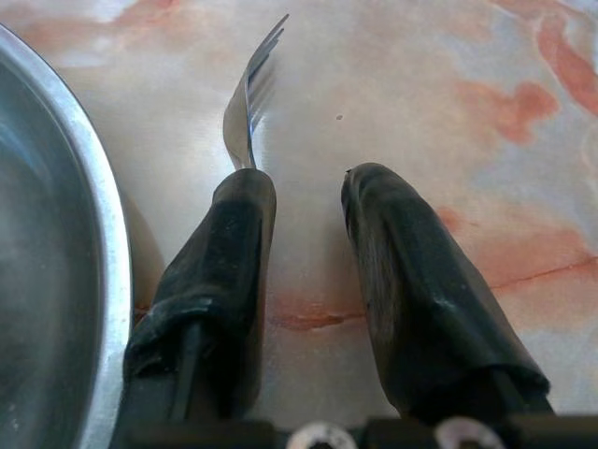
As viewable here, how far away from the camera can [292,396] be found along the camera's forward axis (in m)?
0.099

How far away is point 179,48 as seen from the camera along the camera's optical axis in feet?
0.487

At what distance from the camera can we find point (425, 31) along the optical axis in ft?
0.582

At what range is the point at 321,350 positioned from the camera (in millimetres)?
105

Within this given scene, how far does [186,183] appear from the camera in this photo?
0.122 meters

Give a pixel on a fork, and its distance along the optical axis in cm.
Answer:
(245, 104), 14.0 cm

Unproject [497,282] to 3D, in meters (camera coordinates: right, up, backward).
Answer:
(0.068, -0.021, -0.125)

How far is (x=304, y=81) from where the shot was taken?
15.1cm

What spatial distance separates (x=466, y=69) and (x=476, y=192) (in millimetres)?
66

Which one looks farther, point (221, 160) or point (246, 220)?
point (221, 160)

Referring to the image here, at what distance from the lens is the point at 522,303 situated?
0.407ft

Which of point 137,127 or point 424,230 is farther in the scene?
point 137,127

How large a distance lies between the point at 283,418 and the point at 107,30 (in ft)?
0.503

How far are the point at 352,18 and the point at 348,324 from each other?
0.458ft

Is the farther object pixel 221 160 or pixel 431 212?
pixel 221 160

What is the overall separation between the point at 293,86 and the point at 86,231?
97 millimetres

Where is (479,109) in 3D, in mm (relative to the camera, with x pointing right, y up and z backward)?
(79, 47, -159)

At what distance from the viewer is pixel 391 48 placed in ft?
0.552
